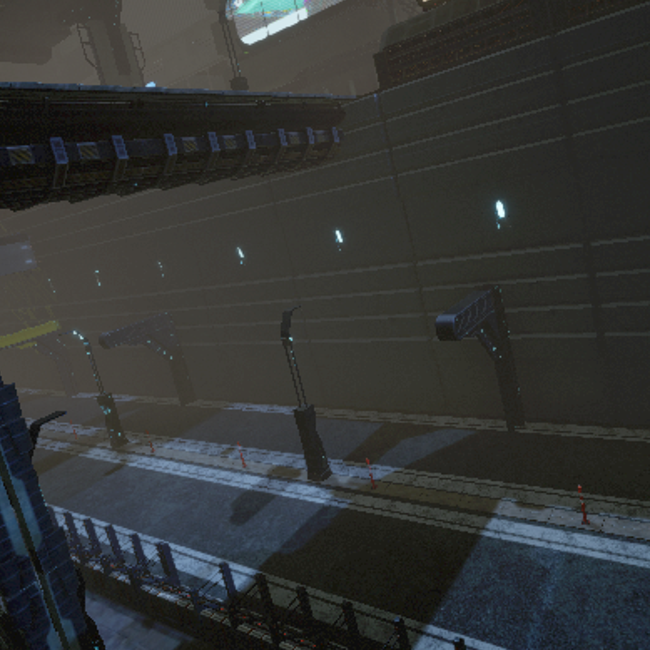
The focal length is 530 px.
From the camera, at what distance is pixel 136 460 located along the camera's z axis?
24114 mm

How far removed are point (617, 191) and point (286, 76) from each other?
82.3 feet

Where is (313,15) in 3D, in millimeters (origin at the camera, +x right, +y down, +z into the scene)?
(-646, -17881, 29390)

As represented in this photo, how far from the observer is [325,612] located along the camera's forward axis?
1268 centimetres

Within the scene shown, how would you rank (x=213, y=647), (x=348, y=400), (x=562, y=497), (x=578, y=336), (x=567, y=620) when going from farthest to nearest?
(x=348, y=400) > (x=578, y=336) > (x=562, y=497) > (x=213, y=647) > (x=567, y=620)

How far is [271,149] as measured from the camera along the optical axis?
16339mm

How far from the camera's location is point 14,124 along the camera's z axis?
10.8m

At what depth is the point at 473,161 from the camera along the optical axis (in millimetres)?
16013

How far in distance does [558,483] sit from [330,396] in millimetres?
11303

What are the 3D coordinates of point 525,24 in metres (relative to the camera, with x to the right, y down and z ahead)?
(5.81, -8.75, 14.08)

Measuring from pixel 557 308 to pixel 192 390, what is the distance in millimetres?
19940

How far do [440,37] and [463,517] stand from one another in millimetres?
14226

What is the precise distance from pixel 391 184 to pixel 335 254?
4072mm

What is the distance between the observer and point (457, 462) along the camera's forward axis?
1690 centimetres

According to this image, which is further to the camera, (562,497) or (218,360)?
(218,360)

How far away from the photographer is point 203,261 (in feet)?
86.2

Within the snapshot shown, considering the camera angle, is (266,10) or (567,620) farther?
(266,10)

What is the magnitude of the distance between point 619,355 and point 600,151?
6.07 meters

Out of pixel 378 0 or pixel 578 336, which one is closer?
pixel 578 336

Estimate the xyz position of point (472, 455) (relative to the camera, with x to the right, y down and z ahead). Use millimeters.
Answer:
(4732, 4057, 17024)

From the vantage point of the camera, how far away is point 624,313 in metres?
14.7

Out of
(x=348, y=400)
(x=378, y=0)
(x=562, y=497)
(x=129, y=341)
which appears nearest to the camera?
(x=562, y=497)

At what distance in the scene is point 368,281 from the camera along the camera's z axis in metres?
20.2
